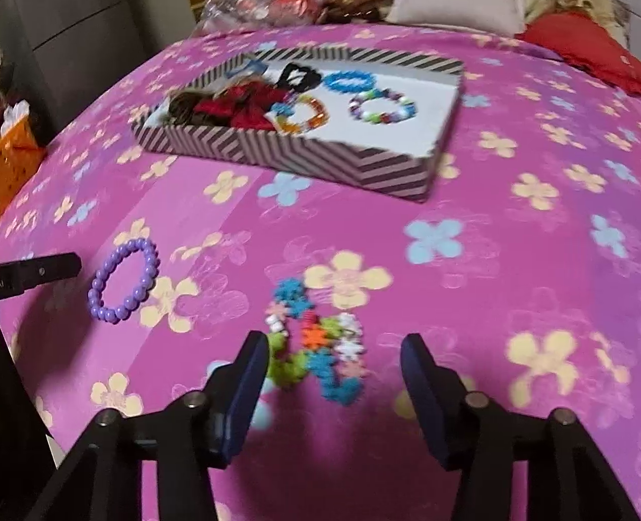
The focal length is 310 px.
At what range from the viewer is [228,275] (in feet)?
0.612

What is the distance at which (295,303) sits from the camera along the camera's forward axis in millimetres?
162

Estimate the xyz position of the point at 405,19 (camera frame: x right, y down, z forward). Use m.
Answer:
(0.240, -0.700, 0.679)

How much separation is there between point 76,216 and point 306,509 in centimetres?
35.6

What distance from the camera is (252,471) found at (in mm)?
117

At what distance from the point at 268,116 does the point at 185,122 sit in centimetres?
9.7

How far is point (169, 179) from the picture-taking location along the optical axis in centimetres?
26.7

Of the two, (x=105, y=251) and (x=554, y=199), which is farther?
(x=105, y=251)

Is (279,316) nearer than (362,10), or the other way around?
(279,316)

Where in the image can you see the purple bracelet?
(142,244)

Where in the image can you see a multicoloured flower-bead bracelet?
(315, 343)

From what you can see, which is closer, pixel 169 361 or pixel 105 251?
pixel 169 361

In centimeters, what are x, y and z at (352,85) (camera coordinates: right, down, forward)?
(3.5, -19.8, 31.1)

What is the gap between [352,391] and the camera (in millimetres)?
131

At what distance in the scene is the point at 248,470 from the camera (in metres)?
0.117

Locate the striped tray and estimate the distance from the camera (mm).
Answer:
[295,155], 217 mm

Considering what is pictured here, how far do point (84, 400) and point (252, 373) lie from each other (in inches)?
5.99

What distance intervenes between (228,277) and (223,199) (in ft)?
0.254

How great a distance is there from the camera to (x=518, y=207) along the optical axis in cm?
18.5

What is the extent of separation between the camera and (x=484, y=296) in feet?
0.498
